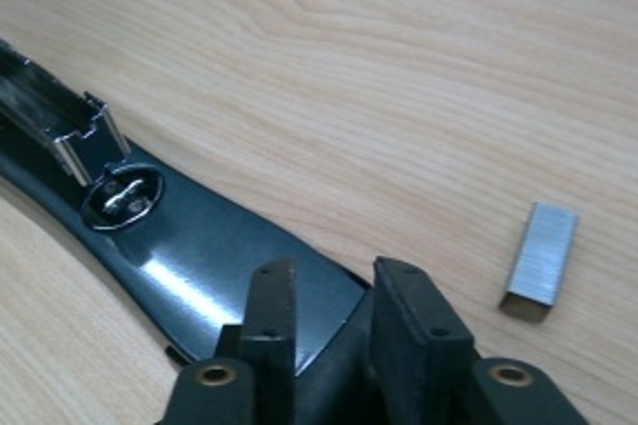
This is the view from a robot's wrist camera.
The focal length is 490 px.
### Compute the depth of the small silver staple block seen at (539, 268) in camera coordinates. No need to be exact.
14 centimeters.

